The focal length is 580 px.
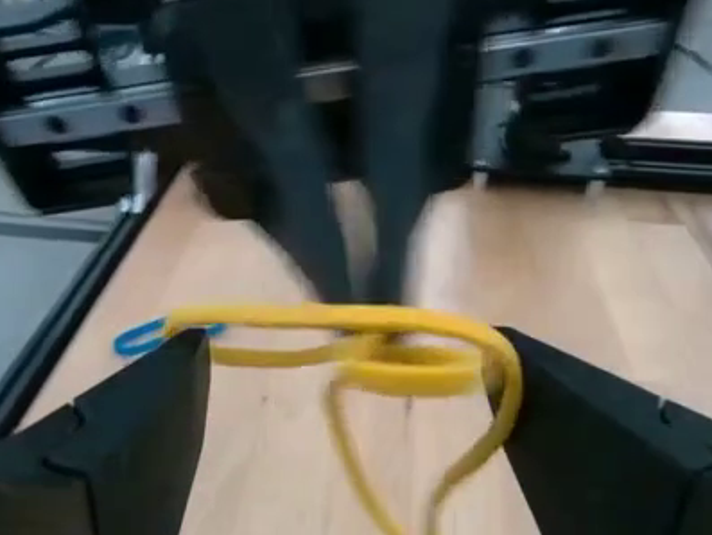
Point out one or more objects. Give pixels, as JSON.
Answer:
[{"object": "yellow rubber band", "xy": [354, 347]}]

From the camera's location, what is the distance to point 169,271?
0.459 m

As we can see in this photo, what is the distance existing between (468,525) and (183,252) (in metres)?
0.301

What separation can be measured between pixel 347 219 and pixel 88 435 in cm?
7.0

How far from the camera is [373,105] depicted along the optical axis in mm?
121

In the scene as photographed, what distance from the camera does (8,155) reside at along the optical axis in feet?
0.472

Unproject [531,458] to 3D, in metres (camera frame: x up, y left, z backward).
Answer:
(-0.029, -0.027, -0.093)

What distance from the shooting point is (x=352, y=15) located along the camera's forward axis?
0.128m

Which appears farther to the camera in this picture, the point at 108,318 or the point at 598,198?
the point at 598,198

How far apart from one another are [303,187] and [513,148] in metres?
0.515

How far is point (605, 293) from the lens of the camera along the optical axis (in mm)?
463

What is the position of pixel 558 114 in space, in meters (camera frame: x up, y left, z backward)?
(0.045, -0.059, -0.177)

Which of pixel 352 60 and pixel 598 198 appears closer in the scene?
pixel 352 60

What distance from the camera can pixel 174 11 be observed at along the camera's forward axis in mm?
124

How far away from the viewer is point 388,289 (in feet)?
0.371

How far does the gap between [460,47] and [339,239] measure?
0.168ft

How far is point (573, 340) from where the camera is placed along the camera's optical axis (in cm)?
42.2

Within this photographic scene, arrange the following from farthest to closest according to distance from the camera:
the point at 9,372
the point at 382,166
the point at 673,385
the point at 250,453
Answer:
the point at 673,385 > the point at 9,372 > the point at 250,453 > the point at 382,166
